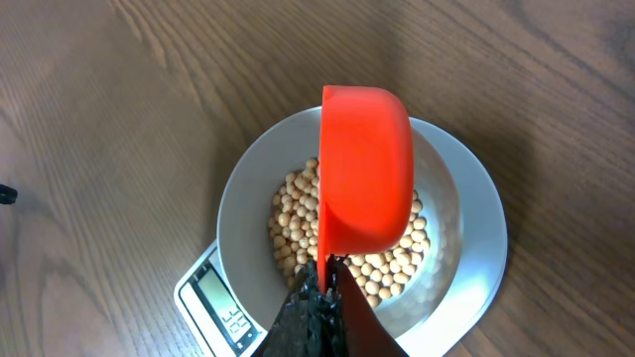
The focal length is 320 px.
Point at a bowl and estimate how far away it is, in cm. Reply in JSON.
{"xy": [276, 155], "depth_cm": 18.7}
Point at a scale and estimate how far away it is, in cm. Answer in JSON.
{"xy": [230, 336], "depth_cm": 22.0}
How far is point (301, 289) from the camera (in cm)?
8.5
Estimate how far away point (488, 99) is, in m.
0.230
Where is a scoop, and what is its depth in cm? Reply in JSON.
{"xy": [367, 172], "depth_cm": 9.2}
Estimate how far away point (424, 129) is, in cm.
19.9
